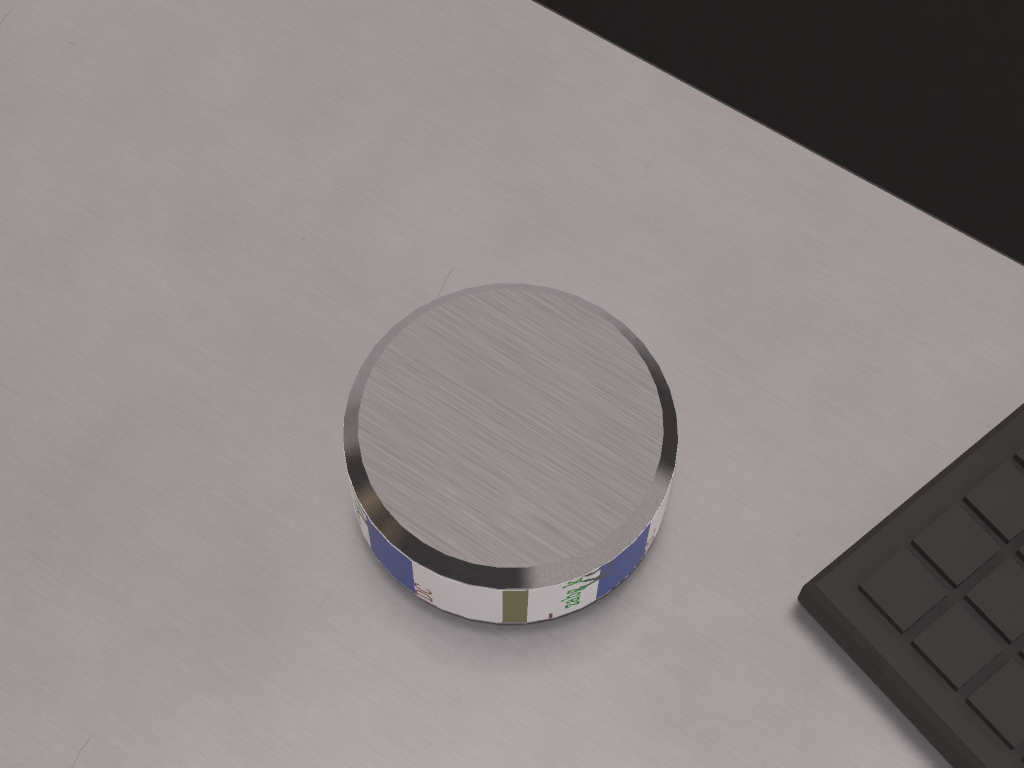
**Looking at this photo, would you say the point at (671,28) is nearer to the camera than the can at (510,452)? Answer yes or no.**
no

**Depth to the point at (993,580), please. [centimeters]**
46.1

**I want to know how far the point at (204,679) is from the camera. [centimeters]**
46.5

**Estimate the distance from the camera to the point at (578,539). [centimeters]**
44.6

**From this vantage point, how far off is the point at (599,425)? [centimeters]**
45.9

**Tell me the distance from the viewpoint to the point at (452,363). [centimeters]**
46.6

